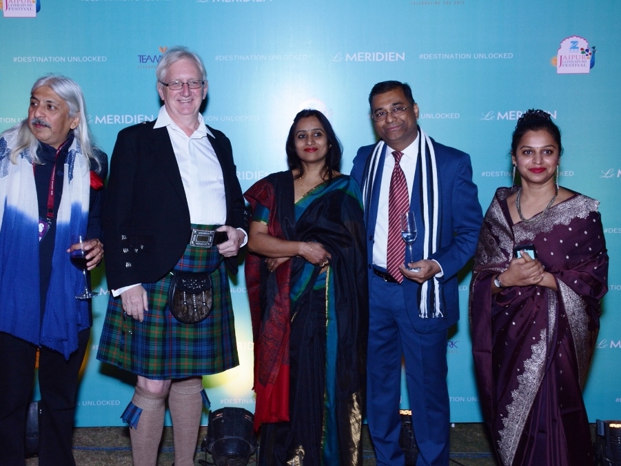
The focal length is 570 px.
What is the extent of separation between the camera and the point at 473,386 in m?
3.84

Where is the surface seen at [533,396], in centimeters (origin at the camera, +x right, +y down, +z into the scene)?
(95, 69, 243)

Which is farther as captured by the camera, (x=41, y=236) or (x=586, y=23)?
(x=586, y=23)

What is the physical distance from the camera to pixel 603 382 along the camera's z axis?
3.81 metres

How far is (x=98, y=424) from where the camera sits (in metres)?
3.77

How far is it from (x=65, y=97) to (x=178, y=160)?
54 cm

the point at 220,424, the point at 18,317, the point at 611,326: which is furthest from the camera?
the point at 611,326

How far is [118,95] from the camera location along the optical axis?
361 centimetres

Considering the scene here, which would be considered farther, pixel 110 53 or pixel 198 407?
pixel 110 53

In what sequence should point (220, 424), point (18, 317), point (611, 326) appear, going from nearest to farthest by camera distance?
point (18, 317), point (220, 424), point (611, 326)

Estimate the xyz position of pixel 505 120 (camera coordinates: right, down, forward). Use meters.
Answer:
(1.26, -0.73, 3.68)

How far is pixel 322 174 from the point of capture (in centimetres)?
282

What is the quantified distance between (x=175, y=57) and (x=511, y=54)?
7.22 ft

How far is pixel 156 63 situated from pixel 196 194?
150 centimetres

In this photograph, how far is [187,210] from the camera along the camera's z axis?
2.45 metres

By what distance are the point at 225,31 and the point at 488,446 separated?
3063mm

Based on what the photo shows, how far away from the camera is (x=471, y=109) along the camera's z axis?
3.67 m

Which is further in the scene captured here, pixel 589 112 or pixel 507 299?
pixel 589 112

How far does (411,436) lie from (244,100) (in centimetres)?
227

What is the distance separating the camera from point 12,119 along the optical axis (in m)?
3.59

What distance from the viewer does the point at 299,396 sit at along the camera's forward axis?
2779mm

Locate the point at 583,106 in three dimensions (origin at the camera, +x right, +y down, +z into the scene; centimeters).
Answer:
(174, -81, 366)

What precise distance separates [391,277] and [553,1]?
219 centimetres
